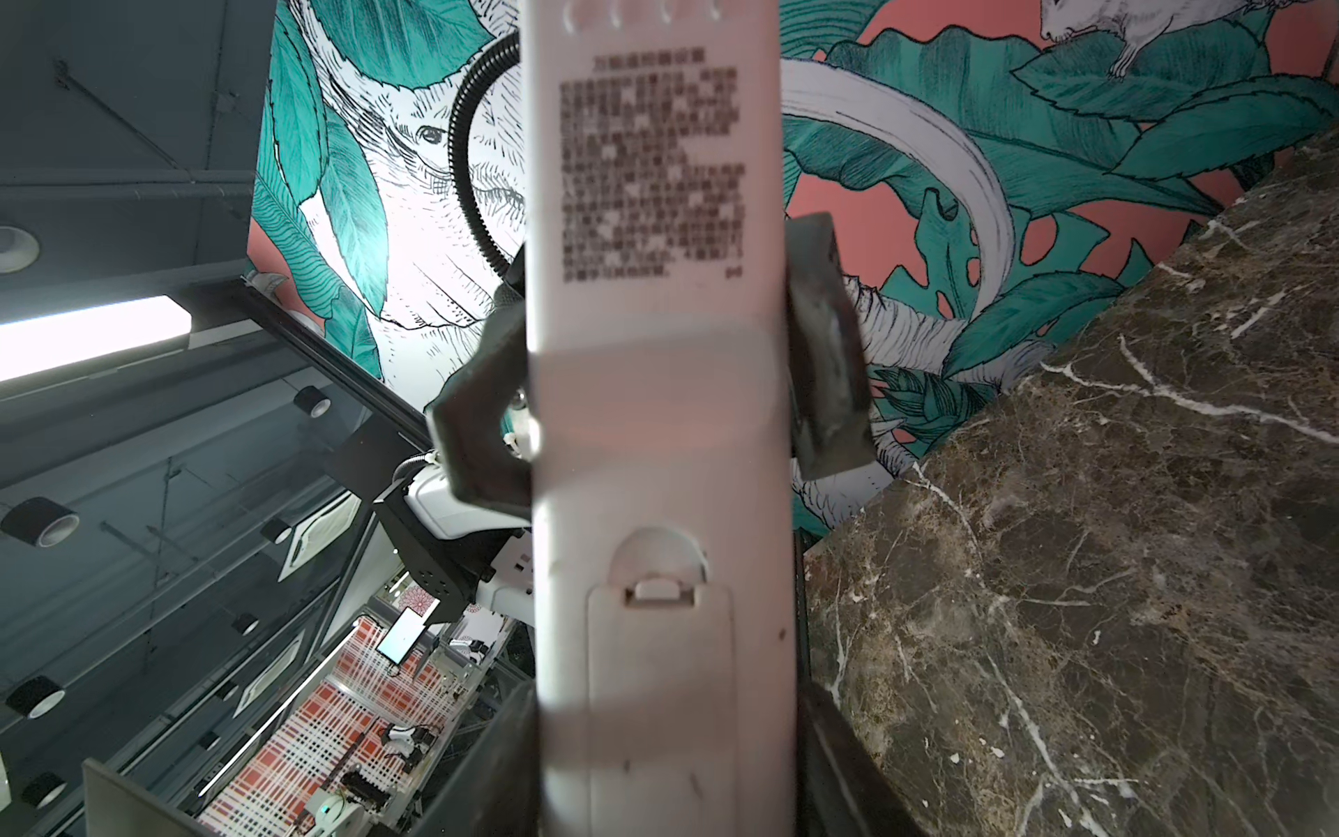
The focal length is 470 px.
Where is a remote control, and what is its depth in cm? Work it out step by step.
Pixel: (653, 79)
Endpoints: (534, 421), (788, 415)
Apparent size = sqrt((788 - 534)^2 + (421 - 415)^2) = 254 px
Real size ≈ 4.1 cm
Distance from the camera = focal length * real size / apparent size = 470 * 4.1 / 254 = 7.6 cm
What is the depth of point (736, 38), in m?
0.07
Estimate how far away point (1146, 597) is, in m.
0.30
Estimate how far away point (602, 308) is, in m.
0.07
